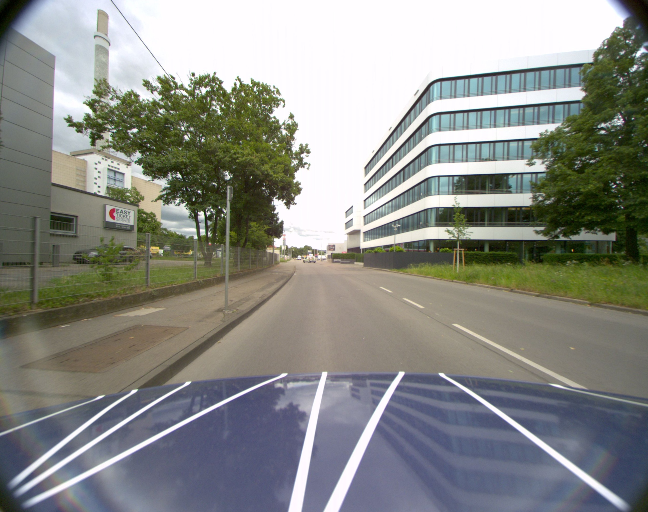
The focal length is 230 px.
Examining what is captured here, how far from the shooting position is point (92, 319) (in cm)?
469

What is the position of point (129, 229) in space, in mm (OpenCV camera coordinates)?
(-17957, -2667, 20922)

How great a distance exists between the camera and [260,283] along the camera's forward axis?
12.8 metres

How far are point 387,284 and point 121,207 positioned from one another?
932 inches

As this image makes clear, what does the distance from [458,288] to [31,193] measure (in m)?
23.8

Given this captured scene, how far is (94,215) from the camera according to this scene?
18148mm

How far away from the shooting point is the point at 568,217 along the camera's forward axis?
14371 mm

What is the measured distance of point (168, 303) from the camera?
22.9 feet

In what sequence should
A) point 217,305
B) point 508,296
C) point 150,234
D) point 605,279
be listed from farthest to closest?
point 150,234, point 605,279, point 508,296, point 217,305

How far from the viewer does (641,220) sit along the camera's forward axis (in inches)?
449

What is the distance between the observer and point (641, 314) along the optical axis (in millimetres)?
5648

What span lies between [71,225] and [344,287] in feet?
70.2

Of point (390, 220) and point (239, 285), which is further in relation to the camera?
point (390, 220)

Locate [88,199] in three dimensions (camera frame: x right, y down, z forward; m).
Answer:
(-18.45, -4.59, 17.70)

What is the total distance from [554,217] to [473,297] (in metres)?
12.3

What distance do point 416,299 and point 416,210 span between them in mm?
22527

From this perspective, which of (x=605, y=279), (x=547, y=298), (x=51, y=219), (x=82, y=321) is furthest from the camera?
(x=51, y=219)

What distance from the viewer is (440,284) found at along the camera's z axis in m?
12.8

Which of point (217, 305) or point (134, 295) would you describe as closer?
point (134, 295)

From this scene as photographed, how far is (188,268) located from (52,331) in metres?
5.55

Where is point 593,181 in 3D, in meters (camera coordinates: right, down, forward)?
(15.29, -4.40, 12.96)

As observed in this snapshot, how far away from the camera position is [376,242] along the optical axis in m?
42.2

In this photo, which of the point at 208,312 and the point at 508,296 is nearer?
the point at 208,312
